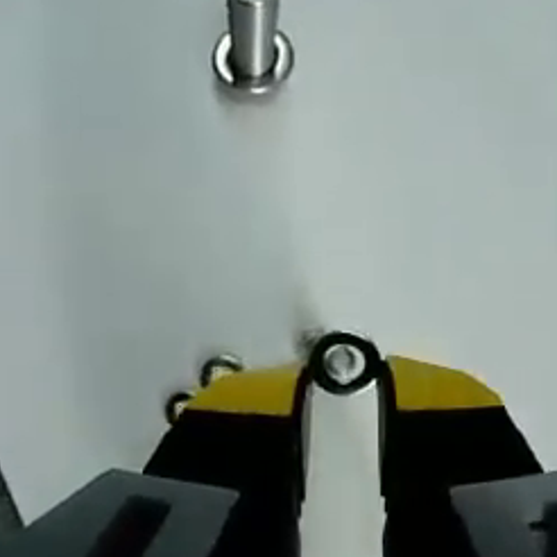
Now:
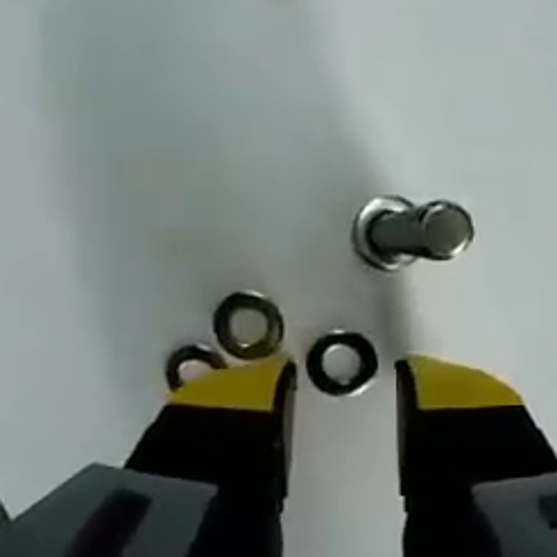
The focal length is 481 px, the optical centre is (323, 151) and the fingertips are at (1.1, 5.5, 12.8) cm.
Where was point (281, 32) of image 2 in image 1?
[250, 184]
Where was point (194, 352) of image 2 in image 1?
[185, 396]
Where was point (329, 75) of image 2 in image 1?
[284, 221]
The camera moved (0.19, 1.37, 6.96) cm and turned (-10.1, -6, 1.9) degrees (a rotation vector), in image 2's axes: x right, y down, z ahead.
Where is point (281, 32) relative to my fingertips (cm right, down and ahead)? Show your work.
Match in image 1: (250, 184)
Lens distortion: small
With the camera's turn undone = (250, 184) rotated by (10.1, 6, -1.9) degrees = (301, 101)
Parallax in y = 101 - 32 = 69 px
Pixels from centre = 101 - 151 = -50 px
Depth = (focal length * move down - pixels from centre * move ahead) / parallax = (481 * 1.37 - (-50) * 6.96) / 69 = (658.97 - (-348)) / 69 = 1006.97 / 69 = 14.6 cm
Right of the camera = (x - centre x) * depth / focal length = (281 - 323) * 14.6 / 481 = -1.3 cm
Down from the camera = (y - centre y) * depth / focal length = (32 - 151) * 14.6 / 481 = -3.6 cm
From the fingertips = (right, down, depth) - fingertips = (-1.3, -3.6, 14.6) - (1.1, 5.5, 12.8) = (-2.4, -9.1, 1.8) cm
Is that point where the fingertips would close? no
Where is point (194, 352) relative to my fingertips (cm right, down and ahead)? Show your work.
Match in image 1: (185, 396)
Lens distortion: too large to triangulate
Depth ≈ 12.4 cm
Right of the camera ≈ -3.6 cm
Down from the camera ≈ 5.7 cm
From the fingertips = (right, down, depth) - fingertips = (-3.6, 5.7, 12.4) - (1.1, 5.5, 12.8) = (-4.7, 0.2, -0.4) cm
Is that point where the fingertips would close? maybe
